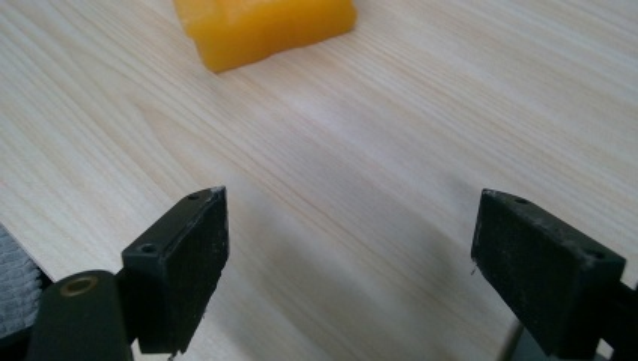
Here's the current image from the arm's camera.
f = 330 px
Taking point (63, 301) as the closer one, how much farther is point (23, 21) in centimetres? No need to be exact.
Answer:
Taking point (63, 301) as the reference, point (23, 21) is farther away by 10 cm.
Find the distance between the sponge seen at (264, 26) and point (172, 193). Answer in centimetres. No need to be exact.
Answer:
Straight-line distance, the sponge seen at (264, 26) to point (172, 193): 8 cm.
the depth at the sponge seen at (264, 26) in centimetres? No need to be exact.
Answer:
The estimated depth of the sponge seen at (264, 26) from the camera is 13 cm.
I need the actual distance from point (23, 21) to point (361, 158), not the on-screen one. Answer in centimetres. No need to be exact.
Answer:
The direct distance between point (23, 21) and point (361, 158) works out to 18 cm.
